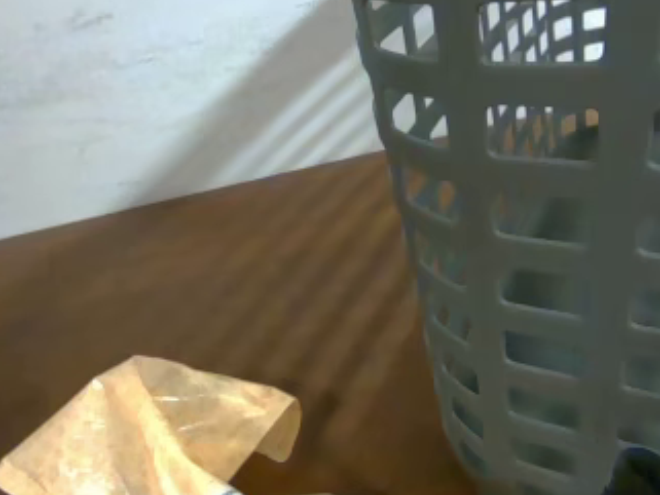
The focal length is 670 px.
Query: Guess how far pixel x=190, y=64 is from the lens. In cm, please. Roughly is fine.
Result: 57
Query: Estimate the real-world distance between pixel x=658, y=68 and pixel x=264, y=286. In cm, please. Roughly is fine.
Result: 36
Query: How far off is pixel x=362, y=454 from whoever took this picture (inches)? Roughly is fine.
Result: 13
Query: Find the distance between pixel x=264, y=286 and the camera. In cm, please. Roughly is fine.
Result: 47
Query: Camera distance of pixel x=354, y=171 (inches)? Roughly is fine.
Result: 24
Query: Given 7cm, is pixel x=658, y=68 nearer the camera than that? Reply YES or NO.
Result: NO
